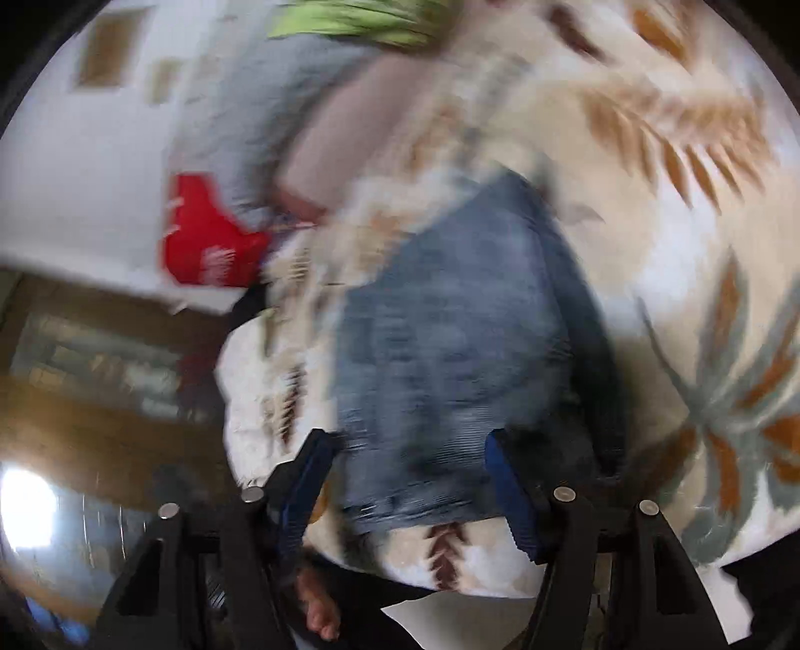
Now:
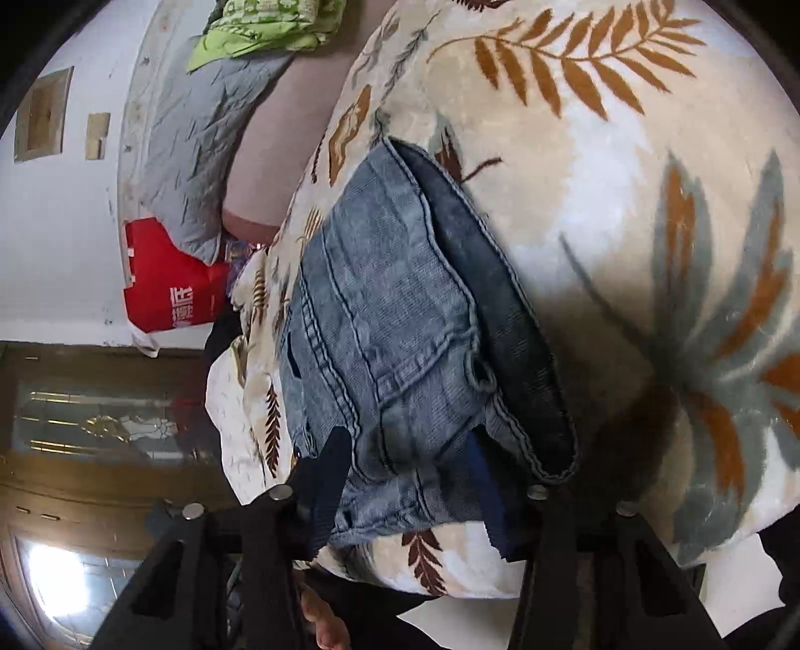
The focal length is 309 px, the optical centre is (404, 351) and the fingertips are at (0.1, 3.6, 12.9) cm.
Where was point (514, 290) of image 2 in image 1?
[598, 329]
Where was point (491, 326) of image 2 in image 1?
[577, 356]
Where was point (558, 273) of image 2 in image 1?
[631, 324]
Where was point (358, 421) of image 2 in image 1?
[427, 413]
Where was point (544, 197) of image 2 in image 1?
[629, 258]
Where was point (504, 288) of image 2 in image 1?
[589, 325]
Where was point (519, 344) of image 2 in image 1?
[596, 375]
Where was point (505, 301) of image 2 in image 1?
[589, 336]
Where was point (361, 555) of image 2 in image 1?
[372, 544]
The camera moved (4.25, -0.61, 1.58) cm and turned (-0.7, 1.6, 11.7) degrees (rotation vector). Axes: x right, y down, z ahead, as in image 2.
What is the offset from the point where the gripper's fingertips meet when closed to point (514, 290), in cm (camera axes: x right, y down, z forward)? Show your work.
Same point in image 1: (598, 329)
Lens distortion: too large to triangulate
Depth by eye ≈ 11.5 cm
Right of the camera ≈ 4.4 cm
Down from the camera ≈ -2.4 cm
Offset = (right, down, depth) − fingertips = (4.4, -2.4, 11.5) − (0.1, 3.6, 12.9) = (4.3, -6.0, -1.4) cm
Between the fingers? no
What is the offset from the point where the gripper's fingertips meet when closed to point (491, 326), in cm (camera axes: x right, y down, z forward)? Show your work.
Same point in image 1: (577, 356)
Lens distortion: too large to triangulate
Depth by eye ≈ 11.8 cm
Right of the camera = (x − centre x) × depth / focal length = (491 − 404) × 11.8 / 309 = 3.3 cm
Down from the camera = (y − centre y) × depth / focal length = (326 − 351) × 11.8 / 309 = -1.0 cm
Offset = (right, down, depth) − fingertips = (3.3, -1.0, 11.8) − (0.1, 3.6, 12.9) = (3.2, -4.6, -1.1) cm
Between the fingers? no
